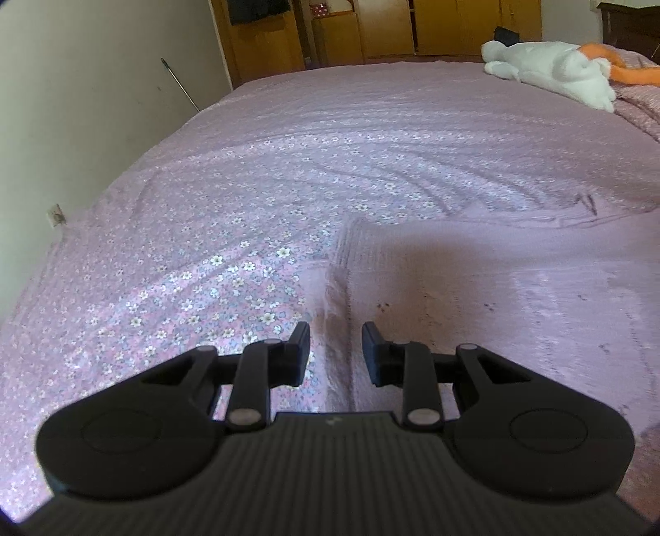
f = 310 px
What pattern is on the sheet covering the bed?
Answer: Small flowers
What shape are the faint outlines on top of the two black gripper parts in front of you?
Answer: They are oval.
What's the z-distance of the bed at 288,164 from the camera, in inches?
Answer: 16.6
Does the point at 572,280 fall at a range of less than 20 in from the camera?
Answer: yes
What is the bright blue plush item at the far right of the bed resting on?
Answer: The plush item there is white and orange, not bright blue, and it rests on the bedding.
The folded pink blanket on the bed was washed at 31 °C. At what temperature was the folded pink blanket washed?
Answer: 31 °C
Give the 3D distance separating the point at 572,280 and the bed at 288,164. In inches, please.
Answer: 14.9
